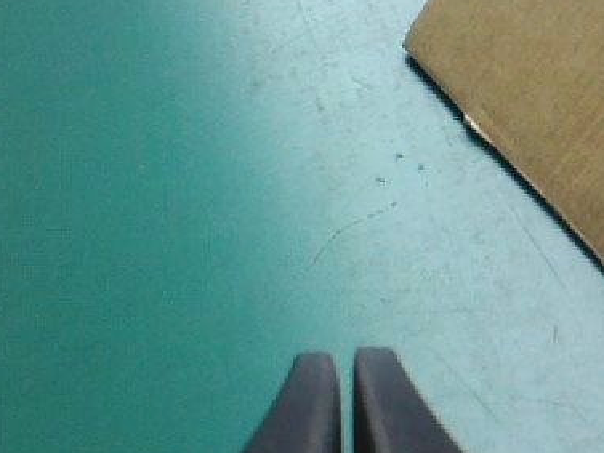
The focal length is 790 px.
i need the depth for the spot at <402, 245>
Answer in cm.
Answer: 29.1
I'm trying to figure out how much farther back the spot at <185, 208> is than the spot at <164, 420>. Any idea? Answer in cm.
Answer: 4.9
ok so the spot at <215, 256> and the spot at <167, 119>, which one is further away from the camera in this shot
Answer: spot at <167, 119>
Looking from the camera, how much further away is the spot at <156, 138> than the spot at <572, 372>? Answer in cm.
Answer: 9.3
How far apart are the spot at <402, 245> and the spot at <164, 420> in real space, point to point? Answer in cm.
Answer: 10.3
